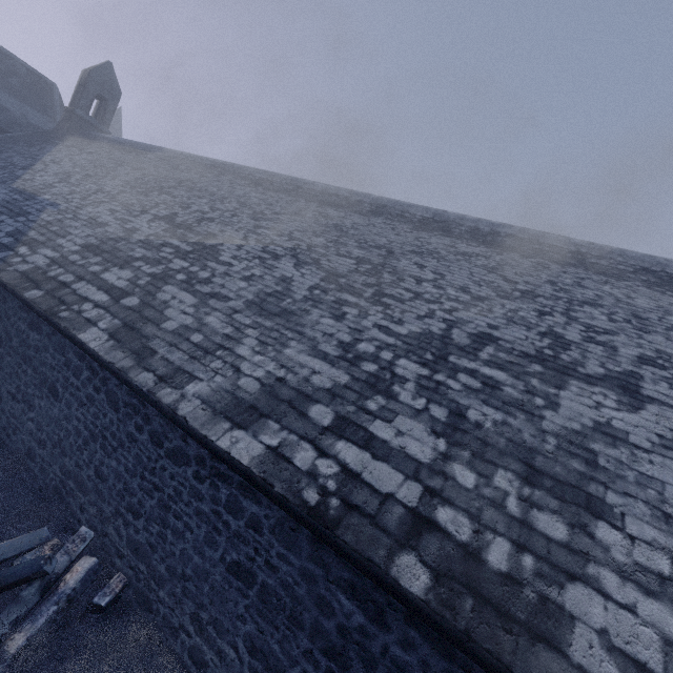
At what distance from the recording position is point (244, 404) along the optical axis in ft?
14.8

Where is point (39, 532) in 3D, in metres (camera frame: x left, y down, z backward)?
(4.17, 2.75, -4.72)

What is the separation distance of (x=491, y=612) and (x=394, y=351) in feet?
10.8

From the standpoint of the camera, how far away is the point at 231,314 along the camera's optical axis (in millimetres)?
6086

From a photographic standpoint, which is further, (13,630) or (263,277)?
(263,277)

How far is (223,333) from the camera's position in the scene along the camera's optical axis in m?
5.66

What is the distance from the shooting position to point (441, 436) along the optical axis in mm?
4121

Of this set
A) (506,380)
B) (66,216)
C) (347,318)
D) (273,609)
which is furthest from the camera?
(66,216)

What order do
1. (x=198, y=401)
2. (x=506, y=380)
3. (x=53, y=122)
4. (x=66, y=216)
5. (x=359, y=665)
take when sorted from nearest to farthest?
(x=359, y=665) < (x=198, y=401) < (x=506, y=380) < (x=66, y=216) < (x=53, y=122)

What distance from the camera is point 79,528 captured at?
5133 mm

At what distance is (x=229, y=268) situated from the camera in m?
7.42

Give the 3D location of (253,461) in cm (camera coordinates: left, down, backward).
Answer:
(95, 143, -385)

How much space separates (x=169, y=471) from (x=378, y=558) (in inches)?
118

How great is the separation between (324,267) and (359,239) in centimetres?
190

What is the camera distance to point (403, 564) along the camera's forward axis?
3.09 m

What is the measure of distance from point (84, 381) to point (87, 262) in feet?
10.8

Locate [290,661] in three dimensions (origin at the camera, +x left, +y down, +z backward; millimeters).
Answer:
(474, 3370, -3484)

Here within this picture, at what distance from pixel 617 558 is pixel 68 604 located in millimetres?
5982

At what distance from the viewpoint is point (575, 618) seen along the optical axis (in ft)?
9.23

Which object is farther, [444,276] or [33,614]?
[444,276]

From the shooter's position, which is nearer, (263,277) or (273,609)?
(273,609)

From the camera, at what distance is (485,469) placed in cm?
380

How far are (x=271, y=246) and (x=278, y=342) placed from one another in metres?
3.77
